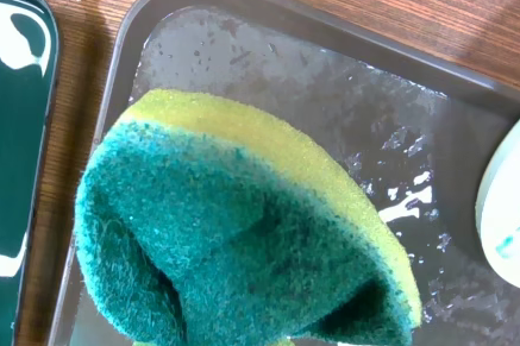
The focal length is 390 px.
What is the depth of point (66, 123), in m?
0.222
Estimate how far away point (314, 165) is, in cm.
7.2
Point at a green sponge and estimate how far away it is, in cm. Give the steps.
Location: (240, 251)
Edge pixels: (95, 153), (379, 345)
Apparent span = sqrt((379 - 95)**2 + (345 - 153)**2) = 343 px
Real span ~ 6.6 cm
Distance from the camera = focal length * real span / apparent span = 390 * 6.6 / 343 = 7.5 cm
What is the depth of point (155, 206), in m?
0.069
